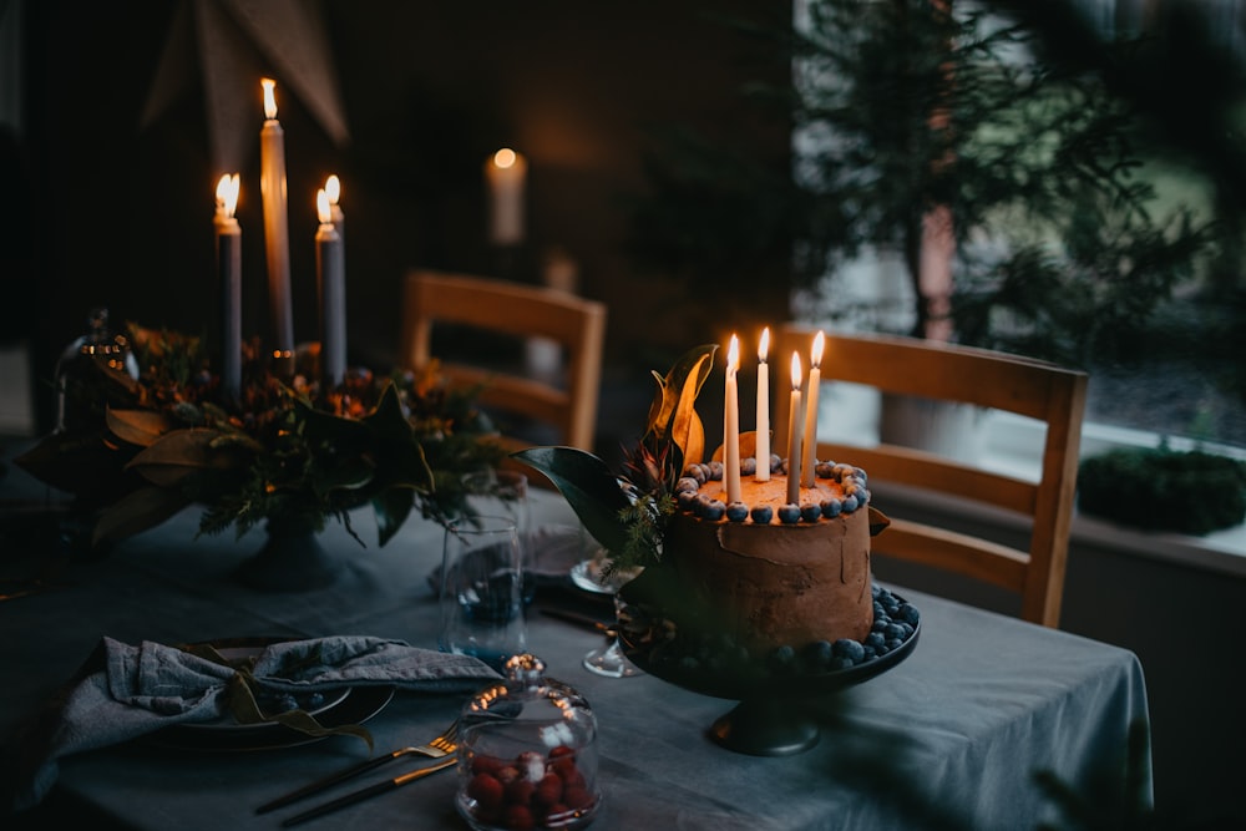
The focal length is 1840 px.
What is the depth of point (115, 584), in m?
1.706
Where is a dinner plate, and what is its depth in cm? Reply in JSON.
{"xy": [272, 730], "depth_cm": 137.4}
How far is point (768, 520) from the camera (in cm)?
132.8
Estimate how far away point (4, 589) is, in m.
1.671
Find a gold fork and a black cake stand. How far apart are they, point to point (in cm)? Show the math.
Gold fork: pixel (363, 766), depth ≈ 133.8 cm
Black cake stand: pixel (761, 695), depth ≈ 129.4 cm
Offset in the image plane ≈ 29.2 cm
Depth offset = 133.8 − 129.4 = 4.4 cm
Straight-line distance = √(offset in the image plane² + depth offset²) = √(29.2² + 4.4²) = 29.5 cm
